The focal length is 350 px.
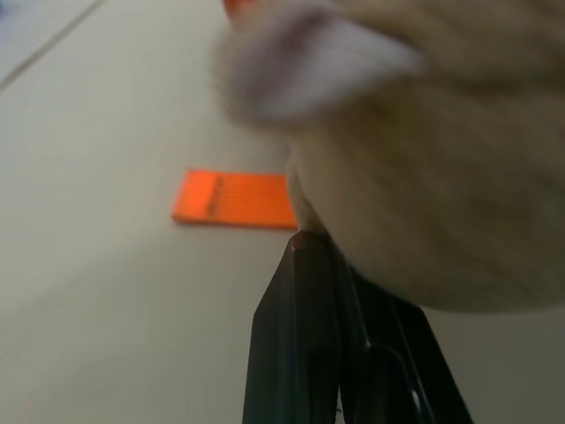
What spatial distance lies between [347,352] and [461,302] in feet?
0.073

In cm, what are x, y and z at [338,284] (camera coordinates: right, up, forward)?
(1.1, -1.4, 6.6)

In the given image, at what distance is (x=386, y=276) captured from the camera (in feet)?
0.201

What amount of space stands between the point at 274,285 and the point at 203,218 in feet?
0.254

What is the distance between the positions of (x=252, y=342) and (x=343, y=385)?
1.9 centimetres

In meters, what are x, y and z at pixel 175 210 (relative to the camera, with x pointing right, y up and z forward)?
(-0.045, 0.001, 0.147)

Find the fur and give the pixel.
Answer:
(440, 177)

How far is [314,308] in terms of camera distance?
0.061 m

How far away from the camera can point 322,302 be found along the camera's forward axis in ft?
0.203

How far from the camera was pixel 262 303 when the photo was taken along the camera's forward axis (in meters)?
0.072

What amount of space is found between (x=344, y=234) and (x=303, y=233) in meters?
0.023

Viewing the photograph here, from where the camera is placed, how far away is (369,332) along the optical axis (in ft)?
0.187

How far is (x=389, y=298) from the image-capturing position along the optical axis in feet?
0.205

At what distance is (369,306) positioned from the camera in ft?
0.197

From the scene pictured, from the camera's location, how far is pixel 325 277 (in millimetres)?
66
